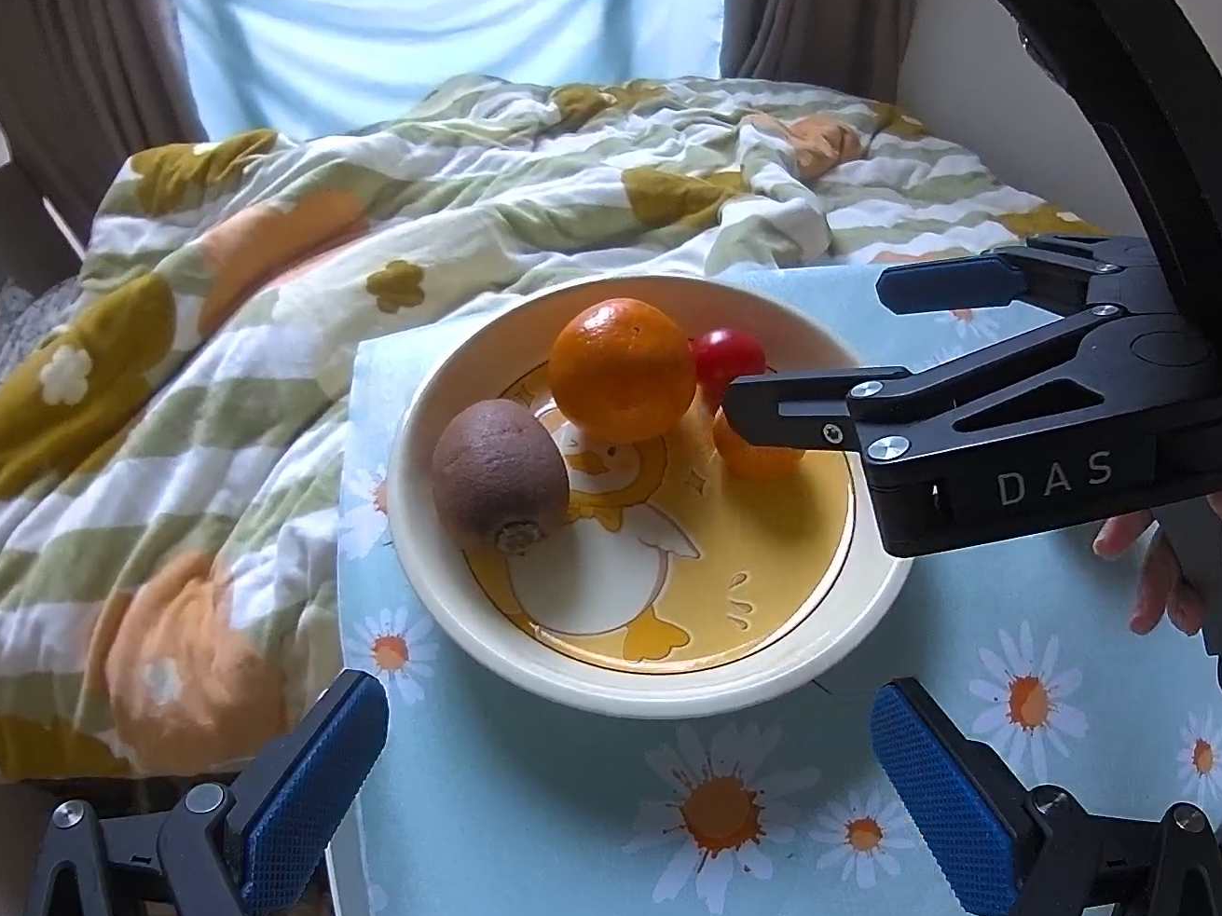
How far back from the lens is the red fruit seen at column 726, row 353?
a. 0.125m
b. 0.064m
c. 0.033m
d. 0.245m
d
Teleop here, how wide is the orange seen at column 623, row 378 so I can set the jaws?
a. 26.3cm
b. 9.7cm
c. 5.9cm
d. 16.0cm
c
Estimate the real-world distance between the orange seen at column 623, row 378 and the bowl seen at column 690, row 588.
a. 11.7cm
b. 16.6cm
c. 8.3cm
c
